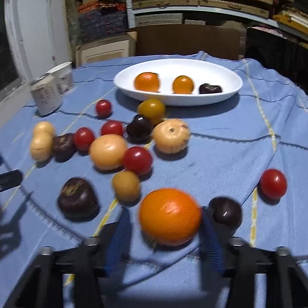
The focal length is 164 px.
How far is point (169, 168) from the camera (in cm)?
17.3
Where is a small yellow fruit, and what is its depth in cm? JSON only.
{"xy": [126, 186], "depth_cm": 13.5}
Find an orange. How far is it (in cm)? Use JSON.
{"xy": [170, 217], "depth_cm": 9.7}
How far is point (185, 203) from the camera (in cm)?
10.3
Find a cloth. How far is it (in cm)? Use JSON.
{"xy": [296, 137], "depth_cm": 19.8}
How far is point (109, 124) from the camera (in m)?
0.19
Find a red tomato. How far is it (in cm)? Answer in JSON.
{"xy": [273, 184], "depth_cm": 12.8}
